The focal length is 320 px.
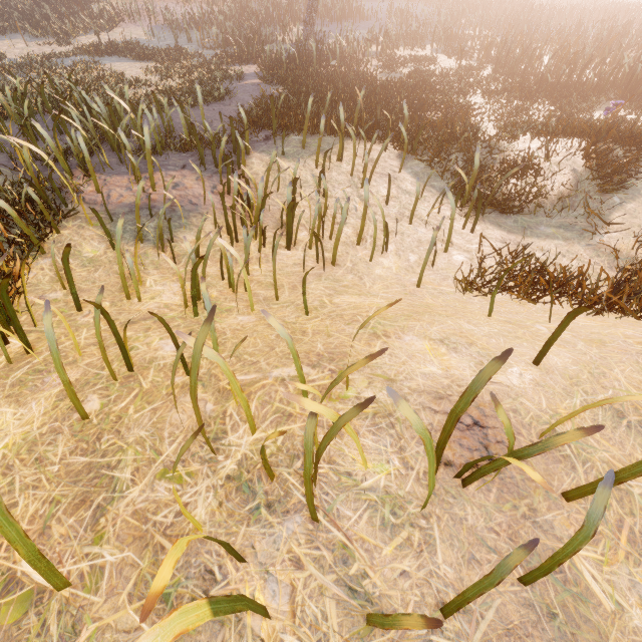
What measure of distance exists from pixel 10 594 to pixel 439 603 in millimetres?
2074

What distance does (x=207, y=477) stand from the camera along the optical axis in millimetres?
1968

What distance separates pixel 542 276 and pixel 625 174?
165 inches

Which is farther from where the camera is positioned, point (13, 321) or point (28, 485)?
point (13, 321)

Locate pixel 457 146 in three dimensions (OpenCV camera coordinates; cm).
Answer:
(320, -406, 749)

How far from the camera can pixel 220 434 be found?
7.20 ft

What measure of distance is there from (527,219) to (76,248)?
7.87 m

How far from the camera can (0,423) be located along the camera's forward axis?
229 cm

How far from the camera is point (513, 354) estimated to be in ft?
9.09

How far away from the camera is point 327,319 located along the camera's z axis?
139 inches

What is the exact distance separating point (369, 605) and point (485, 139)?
8448 millimetres

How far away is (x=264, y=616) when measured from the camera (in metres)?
1.37

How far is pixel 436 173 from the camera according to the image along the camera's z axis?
731 cm

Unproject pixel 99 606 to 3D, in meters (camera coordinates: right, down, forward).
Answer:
(-1.07, 1.38, 1.55)

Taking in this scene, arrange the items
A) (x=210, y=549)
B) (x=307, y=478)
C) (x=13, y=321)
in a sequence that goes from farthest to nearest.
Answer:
(x=13, y=321) > (x=210, y=549) > (x=307, y=478)

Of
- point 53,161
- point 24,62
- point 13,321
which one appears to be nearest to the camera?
point 13,321

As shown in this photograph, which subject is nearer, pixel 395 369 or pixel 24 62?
pixel 395 369

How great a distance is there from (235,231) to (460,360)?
413 cm

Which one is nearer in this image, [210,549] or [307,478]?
[307,478]

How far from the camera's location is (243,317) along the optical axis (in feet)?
12.6

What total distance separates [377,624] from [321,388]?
1437 millimetres

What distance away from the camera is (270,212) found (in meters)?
6.22

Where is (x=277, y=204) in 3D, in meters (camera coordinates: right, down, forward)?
(-0.87, -2.33, 6.39)
